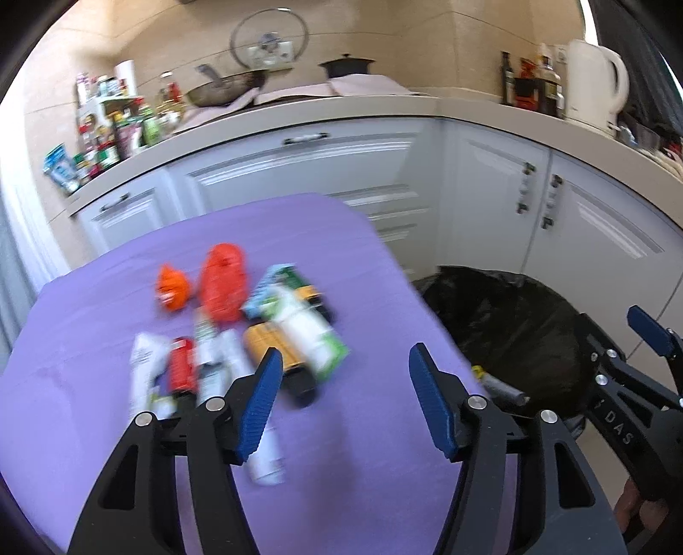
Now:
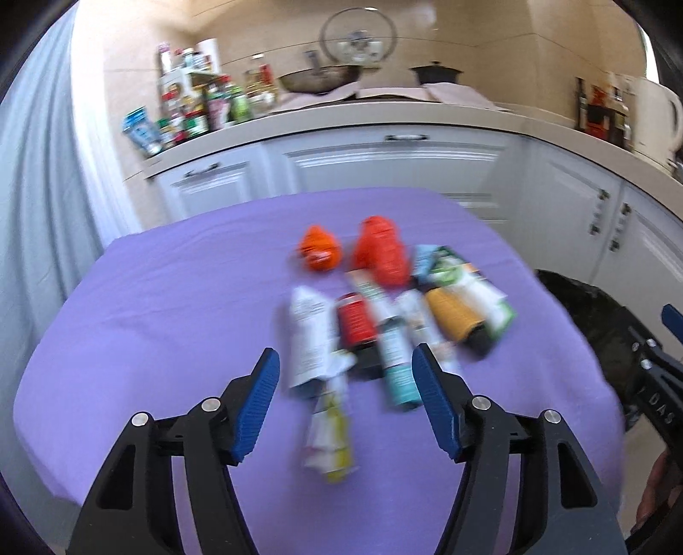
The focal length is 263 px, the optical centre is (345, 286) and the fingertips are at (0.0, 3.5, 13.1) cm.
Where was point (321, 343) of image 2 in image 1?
[138, 394]
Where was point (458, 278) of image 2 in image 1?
[279, 311]
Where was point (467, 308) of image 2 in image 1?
[284, 348]
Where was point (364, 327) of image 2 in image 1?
[181, 375]
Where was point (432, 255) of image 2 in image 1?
[274, 280]
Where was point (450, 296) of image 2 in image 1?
[269, 333]
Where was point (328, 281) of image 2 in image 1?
[179, 320]
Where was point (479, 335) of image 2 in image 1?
[295, 379]
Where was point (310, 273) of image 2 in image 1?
[167, 312]
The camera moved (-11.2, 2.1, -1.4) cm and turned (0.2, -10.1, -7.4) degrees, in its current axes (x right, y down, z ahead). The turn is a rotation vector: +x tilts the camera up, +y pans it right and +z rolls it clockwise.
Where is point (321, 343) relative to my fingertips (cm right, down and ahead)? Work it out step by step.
Same point in image 1: (138, 394)
Lens distortion: too large to triangulate
Estimated depth ≈ 16.6 cm
Right of the camera = (x − centre x) × depth / focal length = (321 − 345) × 16.6 / 263 = -1.5 cm
Down from the camera = (y − centre y) × depth / focal length = (343 − 286) × 16.6 / 263 = 3.6 cm
From the fingertips = (right, down, depth) − fingertips = (-1.5, 3.6, 16.6) − (0.0, 3.5, 13.1) = (-1.5, 0.1, 3.5) cm
Between the fingers? no
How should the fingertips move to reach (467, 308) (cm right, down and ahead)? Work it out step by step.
Same point in image 1: (284, 348)
Lens distortion: too large to triangulate
Estimated depth ≈ 19.0 cm
Right of the camera ≈ 9.6 cm
Down from the camera ≈ 1.7 cm
From the fingertips = (right, down, depth) − fingertips = (9.6, 1.7, 19.0) − (0.0, 3.5, 13.1) = (9.6, -1.8, 5.9) cm
Between the fingers? no
